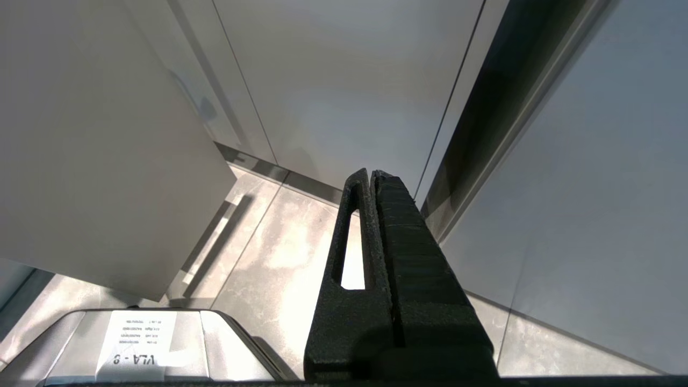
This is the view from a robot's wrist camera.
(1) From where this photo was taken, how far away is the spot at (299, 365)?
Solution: about 77.0 centimetres
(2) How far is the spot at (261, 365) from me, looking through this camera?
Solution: about 51.6 centimetres
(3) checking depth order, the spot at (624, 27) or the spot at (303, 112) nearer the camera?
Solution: the spot at (624, 27)
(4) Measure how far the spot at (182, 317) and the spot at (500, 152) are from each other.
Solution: about 51.0 centimetres
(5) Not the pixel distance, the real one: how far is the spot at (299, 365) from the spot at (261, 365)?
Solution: about 28.5 centimetres
